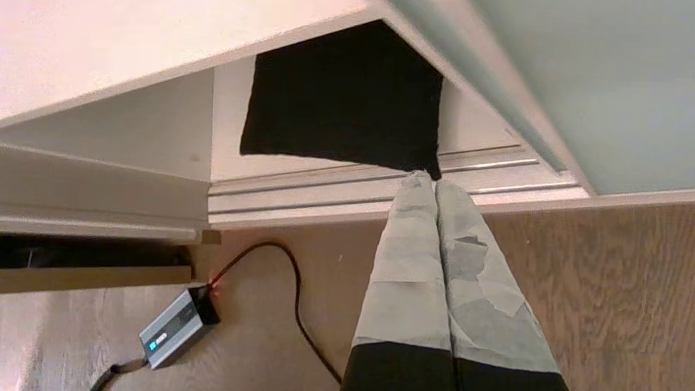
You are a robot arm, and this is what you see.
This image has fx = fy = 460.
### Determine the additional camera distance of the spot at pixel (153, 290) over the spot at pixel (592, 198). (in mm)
624 mm

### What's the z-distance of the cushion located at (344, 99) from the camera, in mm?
851 mm

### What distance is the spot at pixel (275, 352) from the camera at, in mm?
1057 mm

